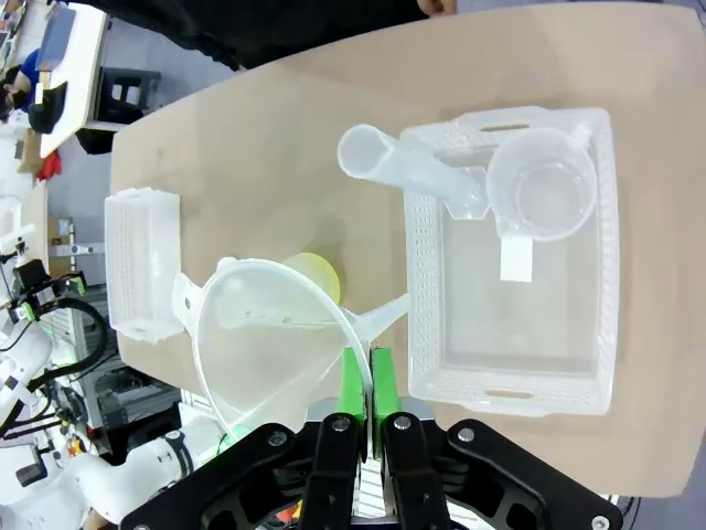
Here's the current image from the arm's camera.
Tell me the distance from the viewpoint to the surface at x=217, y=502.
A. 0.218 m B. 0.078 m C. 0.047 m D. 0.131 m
B. 0.078 m
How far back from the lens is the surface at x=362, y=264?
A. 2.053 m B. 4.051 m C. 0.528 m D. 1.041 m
C. 0.528 m
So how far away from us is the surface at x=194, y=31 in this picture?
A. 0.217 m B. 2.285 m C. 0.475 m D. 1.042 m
C. 0.475 m
